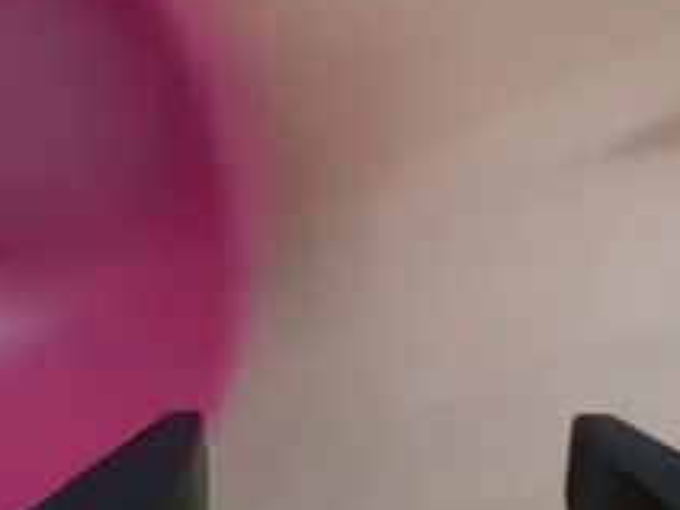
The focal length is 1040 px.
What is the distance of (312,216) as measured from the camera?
9.37 inches

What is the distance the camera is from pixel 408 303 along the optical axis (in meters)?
0.241

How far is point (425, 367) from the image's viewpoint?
0.247 m

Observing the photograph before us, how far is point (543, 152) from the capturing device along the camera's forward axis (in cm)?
22.1

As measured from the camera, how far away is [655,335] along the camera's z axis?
23.1 centimetres

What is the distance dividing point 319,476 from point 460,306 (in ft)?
0.203

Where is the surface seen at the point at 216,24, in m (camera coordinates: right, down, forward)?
(-0.027, -0.050, 0.225)

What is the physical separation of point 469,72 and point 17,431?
12.3cm

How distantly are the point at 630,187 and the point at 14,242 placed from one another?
0.142 metres

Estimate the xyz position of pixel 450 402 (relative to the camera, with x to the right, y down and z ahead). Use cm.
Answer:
(2.6, 3.5, 24.9)

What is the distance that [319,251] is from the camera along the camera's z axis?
24.1cm

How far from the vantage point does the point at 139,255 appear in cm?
24.2

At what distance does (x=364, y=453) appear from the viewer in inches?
10.23

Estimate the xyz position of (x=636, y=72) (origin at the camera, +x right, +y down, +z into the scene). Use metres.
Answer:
(0.059, -0.036, 0.210)

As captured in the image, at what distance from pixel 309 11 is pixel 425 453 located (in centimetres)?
11.0

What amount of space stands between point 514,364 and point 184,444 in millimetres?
154

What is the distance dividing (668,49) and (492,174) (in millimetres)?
43

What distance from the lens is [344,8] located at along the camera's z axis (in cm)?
21.8
